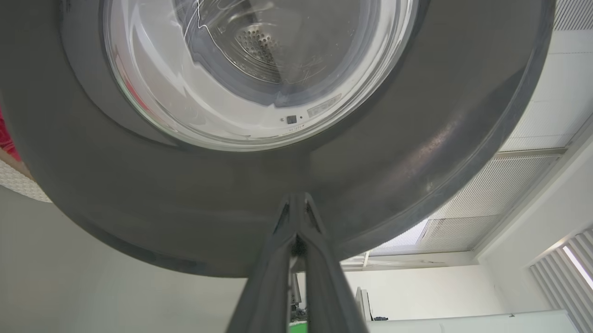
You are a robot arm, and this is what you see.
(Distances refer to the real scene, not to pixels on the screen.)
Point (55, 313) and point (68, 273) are 7 cm apart.
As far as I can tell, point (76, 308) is 43 cm from the camera.
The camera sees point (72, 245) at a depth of 44 cm.
